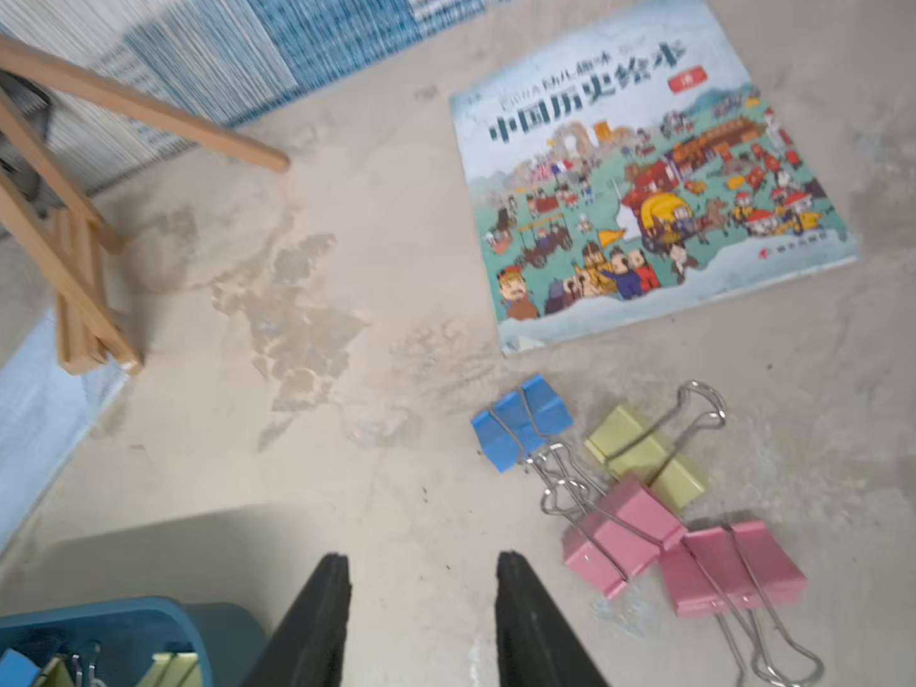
what sideways move puts the gripper in line with the blue clip at [549, 412]? -> Right: 69 mm.
How deep is the yellow binder clip at [628, 446] relative to the fingertips, in the gripper's pointing direction? -> Approx. 113 mm.
lateral offset of the yellow binder clip at [628, 446] from the gripper fingers? -> Right: 106 mm.
How far must the arm move sideways so the gripper is aligned with the pink metal binder clip at [729, 572]? -> Right: 135 mm.
